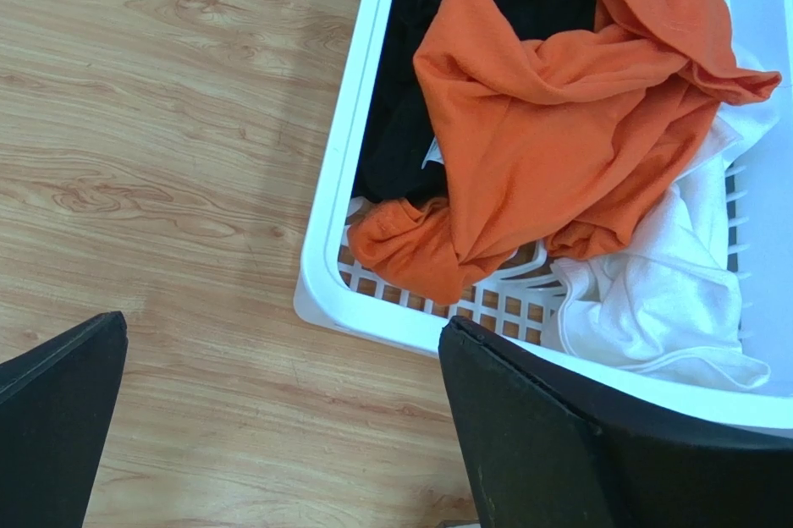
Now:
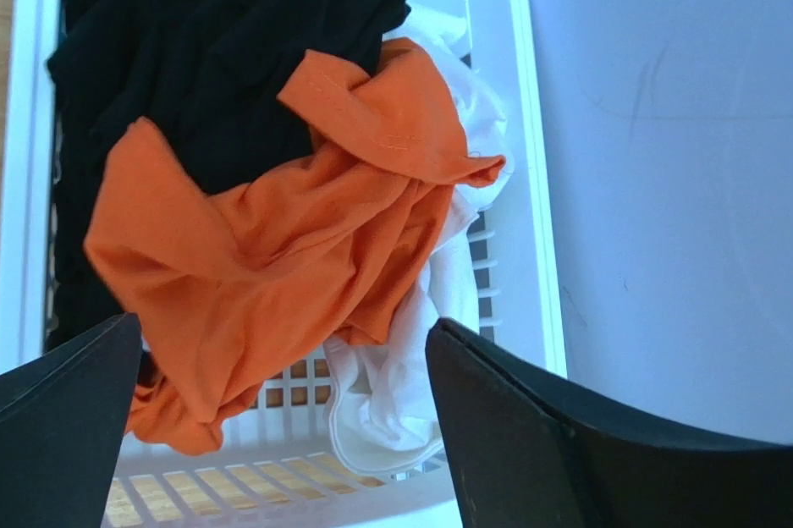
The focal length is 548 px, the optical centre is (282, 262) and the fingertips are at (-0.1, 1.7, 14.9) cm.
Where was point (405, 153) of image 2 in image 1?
[687, 35]
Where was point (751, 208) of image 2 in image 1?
out of view
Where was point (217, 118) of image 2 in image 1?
[517, 5]
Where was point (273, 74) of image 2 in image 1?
out of view
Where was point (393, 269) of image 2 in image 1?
[643, 176]
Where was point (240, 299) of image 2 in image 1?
[514, 141]
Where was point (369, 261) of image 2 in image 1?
[627, 150]
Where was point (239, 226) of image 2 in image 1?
[536, 63]
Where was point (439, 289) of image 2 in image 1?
[689, 207]
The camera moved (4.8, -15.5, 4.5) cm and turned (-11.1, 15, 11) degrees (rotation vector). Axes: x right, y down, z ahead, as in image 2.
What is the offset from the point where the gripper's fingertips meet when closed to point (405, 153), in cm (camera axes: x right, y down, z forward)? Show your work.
Same point in image 1: (687, 35)
Lens distortion: small
Without the rotation = (687, 35) rotated by (11.1, -15, -11) degrees = (472, -120)
Parallax in y = -120 − 153 = -273 px
Pixels from centre = -120 − 262 = -382 px
Depth = (focal length × move down − pixels from centre × move ahead) ÷ parallax = (548 × (-15.5) − (-382) × 4.5) ÷ (-273) = (-8494 − (-1719)) ÷ (-273) = -6775 ÷ (-273) = 24.8 cm
Right of the camera = (x − centre x) × depth ÷ focal length = (405 − 282) × 24.8 ÷ 548 = 5.6 cm
Down from the camera = (y − centre y) × depth ÷ focal length = (153 − 262) × 24.8 ÷ 548 = -4.9 cm
From the fingertips = (right, down, depth) − fingertips = (5.6, -4.9, 24.8) − (-0.1, 1.7, 14.9) = (5.7, -6.6, 9.9) cm
Is that point where the fingertips would close? no
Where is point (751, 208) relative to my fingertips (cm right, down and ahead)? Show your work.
Same point in image 1: out of view, so can't triangulate
Estimated depth ≈ 26.1 cm
Right of the camera ≈ 22.7 cm
Down from the camera ≈ -2.6 cm
From the fingertips = (right, down, depth) − fingertips = (22.7, -2.6, 26.1) − (-0.1, 1.7, 14.9) = (22.8, -4.3, 11.2) cm
Is that point where the fingertips would close? no
